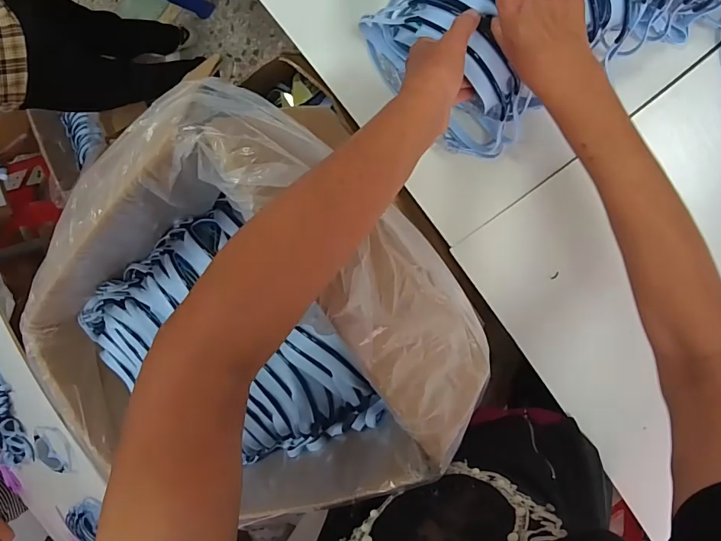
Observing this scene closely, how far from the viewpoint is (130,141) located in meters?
0.401

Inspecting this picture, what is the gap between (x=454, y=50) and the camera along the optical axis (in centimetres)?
37.1

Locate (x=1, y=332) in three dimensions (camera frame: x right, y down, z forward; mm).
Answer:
(-1166, 245, 1202)

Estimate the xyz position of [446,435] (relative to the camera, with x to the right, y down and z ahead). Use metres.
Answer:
(0.073, 0.144, 0.388)

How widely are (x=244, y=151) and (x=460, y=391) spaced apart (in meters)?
0.284

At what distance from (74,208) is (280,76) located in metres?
0.413

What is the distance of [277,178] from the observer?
0.355 meters

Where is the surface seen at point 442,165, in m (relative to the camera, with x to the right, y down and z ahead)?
(0.104, -0.132, 0.579)

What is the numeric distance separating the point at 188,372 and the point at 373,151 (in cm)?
19.2

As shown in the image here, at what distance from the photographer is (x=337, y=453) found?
54.4 cm

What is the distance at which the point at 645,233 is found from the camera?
0.301 metres

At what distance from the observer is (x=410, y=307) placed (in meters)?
0.425

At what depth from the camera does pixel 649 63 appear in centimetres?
45.5

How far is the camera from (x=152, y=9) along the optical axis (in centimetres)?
154.3

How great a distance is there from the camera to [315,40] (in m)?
0.594
